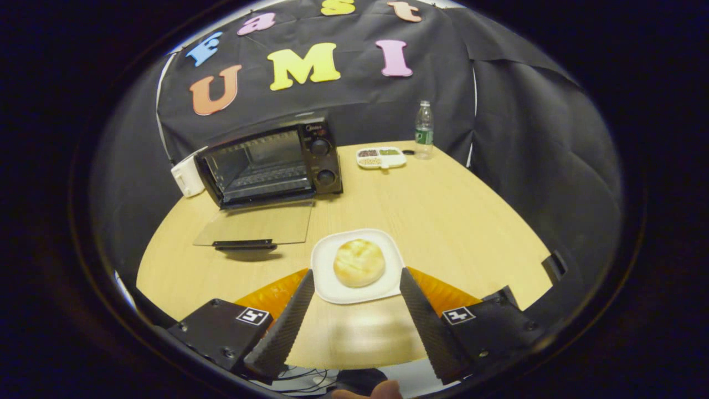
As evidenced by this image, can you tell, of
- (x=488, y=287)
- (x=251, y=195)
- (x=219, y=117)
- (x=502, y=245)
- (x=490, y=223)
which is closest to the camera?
(x=488, y=287)

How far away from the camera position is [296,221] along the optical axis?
35.5cm

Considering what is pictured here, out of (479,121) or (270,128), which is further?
(479,121)

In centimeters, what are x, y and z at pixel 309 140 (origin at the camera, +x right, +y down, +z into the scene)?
(-9.0, -14.0, 32.1)

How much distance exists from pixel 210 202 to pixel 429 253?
0.63m

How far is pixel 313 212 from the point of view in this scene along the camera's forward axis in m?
0.38

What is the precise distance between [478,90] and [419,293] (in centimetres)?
119.1

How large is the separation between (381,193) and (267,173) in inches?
12.38

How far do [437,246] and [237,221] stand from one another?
435 millimetres

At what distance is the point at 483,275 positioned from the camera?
21.0 centimetres

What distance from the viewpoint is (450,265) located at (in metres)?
0.24

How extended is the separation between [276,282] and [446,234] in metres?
0.29

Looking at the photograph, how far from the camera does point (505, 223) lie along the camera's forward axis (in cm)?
28.3

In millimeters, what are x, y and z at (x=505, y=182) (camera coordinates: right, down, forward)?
(795, -126, 683)

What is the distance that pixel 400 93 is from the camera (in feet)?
2.41

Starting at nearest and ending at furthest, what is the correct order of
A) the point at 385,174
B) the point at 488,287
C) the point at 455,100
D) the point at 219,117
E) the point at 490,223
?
1. the point at 488,287
2. the point at 490,223
3. the point at 385,174
4. the point at 219,117
5. the point at 455,100

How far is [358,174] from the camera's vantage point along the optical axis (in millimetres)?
495

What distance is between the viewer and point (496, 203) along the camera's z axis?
334 millimetres

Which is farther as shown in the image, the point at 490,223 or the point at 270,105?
the point at 270,105

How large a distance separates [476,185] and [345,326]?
1.525 feet

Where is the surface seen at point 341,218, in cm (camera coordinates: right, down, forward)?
(-2.8, 3.3, 35.7)

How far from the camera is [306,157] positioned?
0.34 m

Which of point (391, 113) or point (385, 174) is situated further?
point (391, 113)
